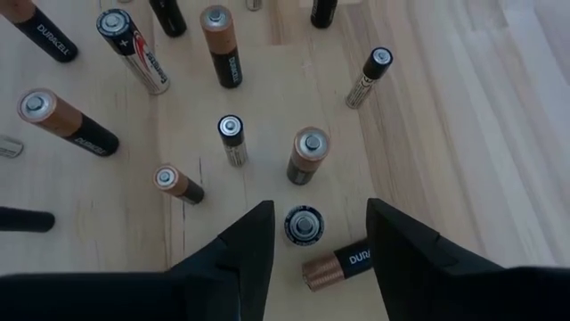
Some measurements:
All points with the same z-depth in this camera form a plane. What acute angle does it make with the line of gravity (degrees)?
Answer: 74
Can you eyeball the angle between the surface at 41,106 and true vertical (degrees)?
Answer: 82
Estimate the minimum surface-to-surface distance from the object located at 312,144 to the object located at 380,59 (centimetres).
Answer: 4.3
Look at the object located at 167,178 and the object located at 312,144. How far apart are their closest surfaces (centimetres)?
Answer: 4.2
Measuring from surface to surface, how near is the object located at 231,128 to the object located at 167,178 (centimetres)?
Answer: 1.9
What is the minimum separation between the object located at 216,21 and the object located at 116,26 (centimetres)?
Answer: 2.7
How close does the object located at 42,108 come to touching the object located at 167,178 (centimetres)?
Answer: 4.2
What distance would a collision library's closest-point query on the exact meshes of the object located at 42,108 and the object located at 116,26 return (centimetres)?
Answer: 2.9
